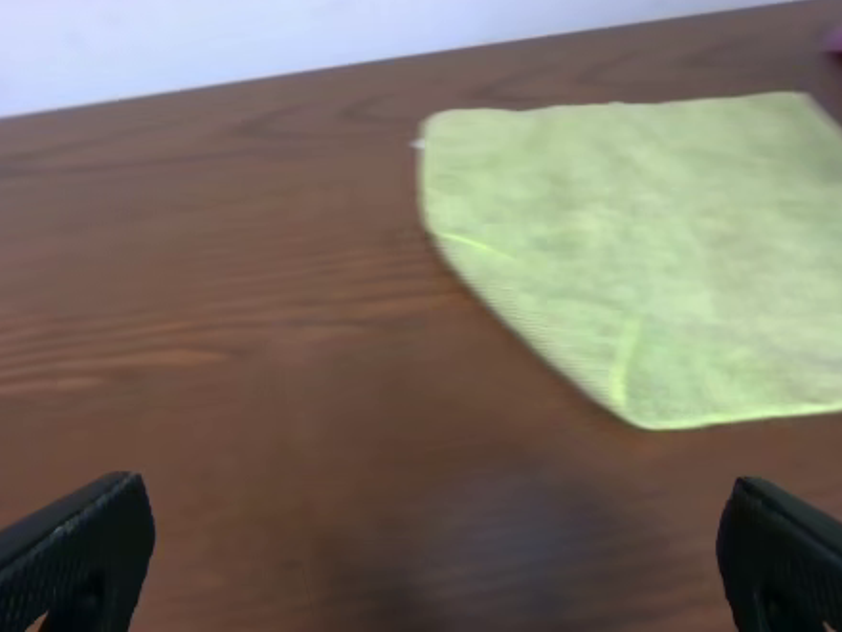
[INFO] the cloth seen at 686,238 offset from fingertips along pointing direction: 272mm
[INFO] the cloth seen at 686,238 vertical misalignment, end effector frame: 63mm down
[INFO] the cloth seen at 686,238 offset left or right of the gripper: 151mm to the right
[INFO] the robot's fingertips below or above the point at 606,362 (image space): below
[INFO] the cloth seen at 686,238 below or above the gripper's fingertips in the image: above
